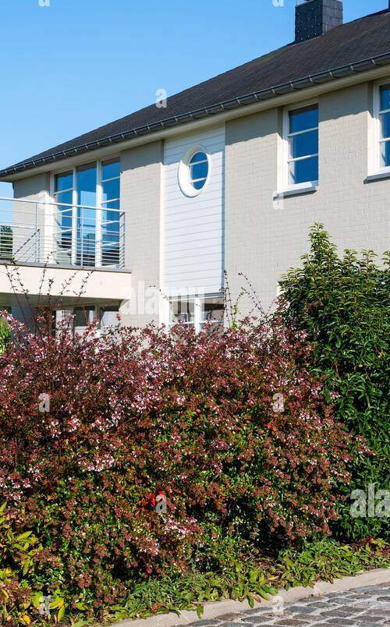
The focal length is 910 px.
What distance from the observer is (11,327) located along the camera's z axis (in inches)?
290

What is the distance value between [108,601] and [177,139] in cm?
1547

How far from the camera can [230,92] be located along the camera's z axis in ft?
64.6

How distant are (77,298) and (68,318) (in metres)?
13.9

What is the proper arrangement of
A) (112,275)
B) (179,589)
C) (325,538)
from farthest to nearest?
(112,275), (325,538), (179,589)

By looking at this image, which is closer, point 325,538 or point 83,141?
point 325,538

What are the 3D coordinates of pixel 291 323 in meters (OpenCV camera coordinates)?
(1.01, 0.10, 9.68)

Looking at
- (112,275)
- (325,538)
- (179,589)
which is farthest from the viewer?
(112,275)

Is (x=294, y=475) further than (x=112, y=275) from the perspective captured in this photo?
No

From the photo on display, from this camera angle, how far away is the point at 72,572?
20.6ft

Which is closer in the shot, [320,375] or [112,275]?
[320,375]

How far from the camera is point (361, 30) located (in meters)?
19.8

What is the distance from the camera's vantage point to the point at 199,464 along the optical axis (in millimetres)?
7331

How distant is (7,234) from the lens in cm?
2302

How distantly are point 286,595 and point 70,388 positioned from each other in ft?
8.30

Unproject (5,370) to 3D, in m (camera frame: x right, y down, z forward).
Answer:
(-1.47, 0.44, 7.00)

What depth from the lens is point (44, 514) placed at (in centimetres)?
631

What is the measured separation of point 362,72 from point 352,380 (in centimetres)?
849

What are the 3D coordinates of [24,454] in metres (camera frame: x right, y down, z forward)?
(-1.21, 1.00, 6.44)

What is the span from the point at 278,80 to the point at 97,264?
6837mm

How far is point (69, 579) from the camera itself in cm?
633

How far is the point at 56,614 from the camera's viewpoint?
627 cm

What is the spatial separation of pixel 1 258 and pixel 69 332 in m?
14.5
